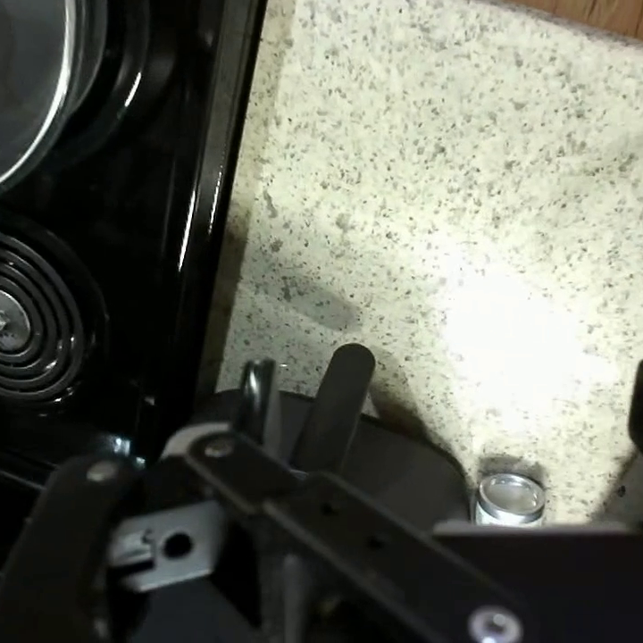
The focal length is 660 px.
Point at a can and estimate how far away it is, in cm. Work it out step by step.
Pixel: (509, 501)
Endpoints: (475, 497), (545, 502)
Span in pixels = sqrt((545 - 475)**2 + (502 - 497)**2) = 70 px
True span ~ 5.5 cm
Distance from the camera = focal length * true span / span in pixels = 660 * 5.5 / 70 = 51.9 cm
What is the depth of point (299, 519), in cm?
9.0
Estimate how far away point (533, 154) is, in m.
0.42
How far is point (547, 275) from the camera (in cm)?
45.3
